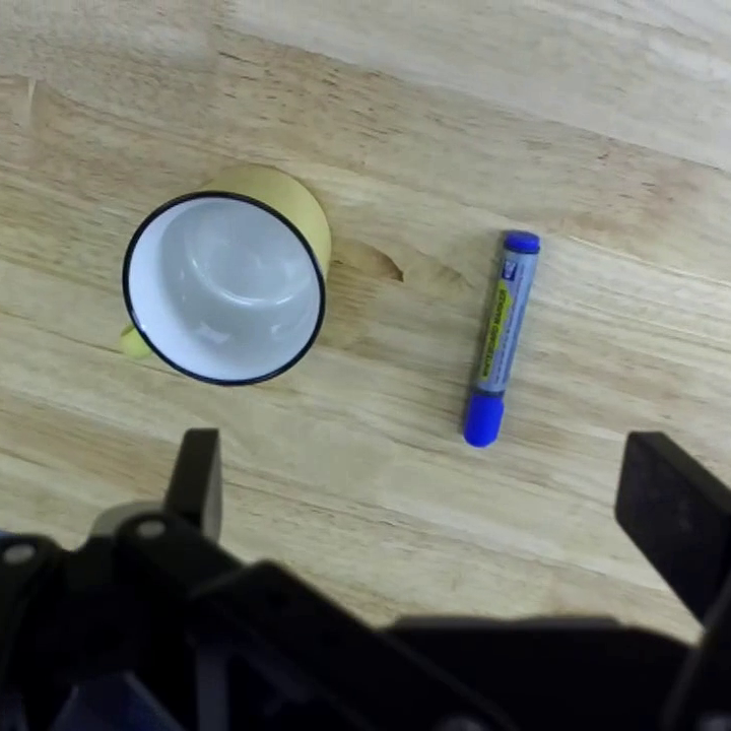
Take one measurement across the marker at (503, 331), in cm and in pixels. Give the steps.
True size ≈ 13.0 cm
Edges: (479, 447), (524, 231)
Size in pixels = √((524 − 479)² + (447 − 231)²) = 221 px
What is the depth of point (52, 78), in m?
0.402
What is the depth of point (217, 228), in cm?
41.7
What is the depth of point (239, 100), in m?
0.391
